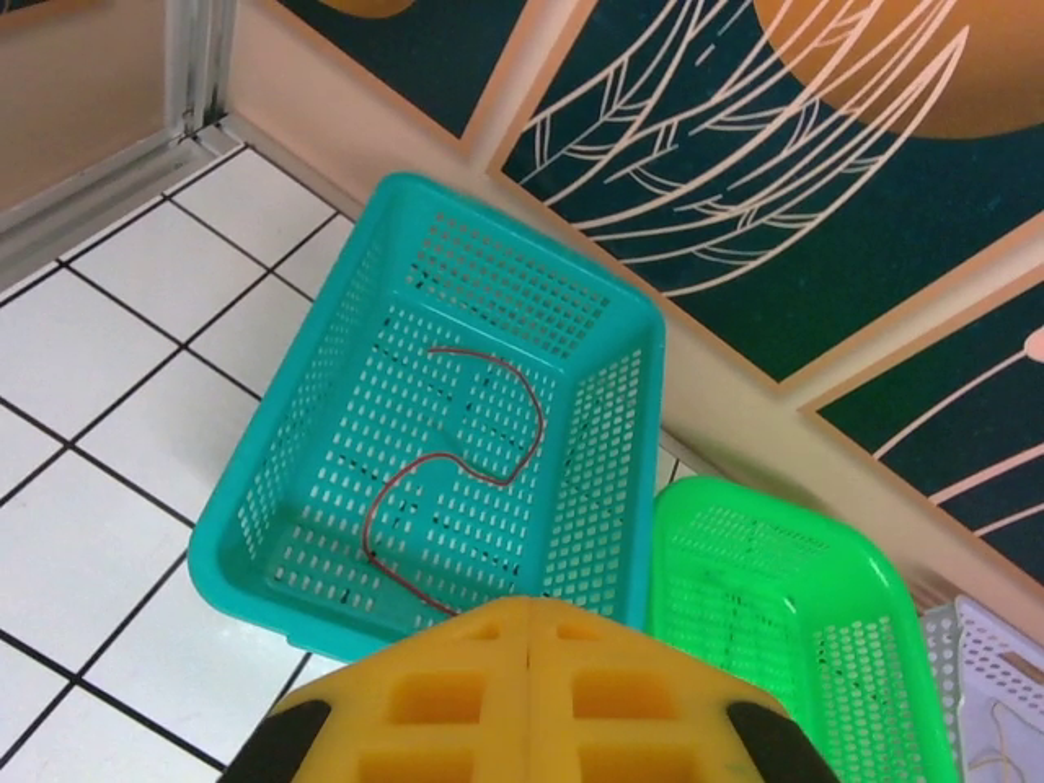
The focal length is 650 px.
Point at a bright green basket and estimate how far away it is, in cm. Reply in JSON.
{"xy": [770, 591], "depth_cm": 59.6}
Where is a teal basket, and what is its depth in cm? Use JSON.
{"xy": [436, 269], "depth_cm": 55.7}
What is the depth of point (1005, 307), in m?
0.45
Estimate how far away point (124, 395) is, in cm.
43.4
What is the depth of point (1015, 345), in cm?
46.7
